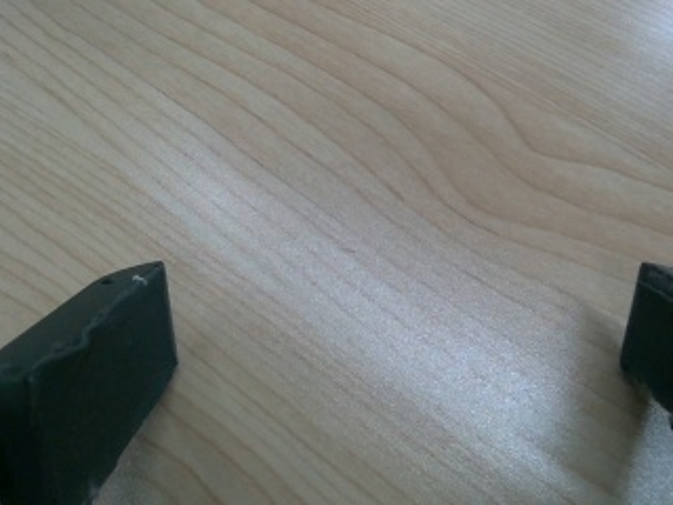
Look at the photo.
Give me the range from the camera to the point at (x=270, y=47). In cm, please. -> About 14 centimeters.
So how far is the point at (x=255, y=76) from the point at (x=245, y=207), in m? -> About 0.04 meters.
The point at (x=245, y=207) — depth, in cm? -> About 12 centimeters.
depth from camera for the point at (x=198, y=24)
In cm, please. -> About 15 centimeters.
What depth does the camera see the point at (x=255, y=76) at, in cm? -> About 13 centimeters.
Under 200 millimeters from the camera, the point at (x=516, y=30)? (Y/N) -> Y.
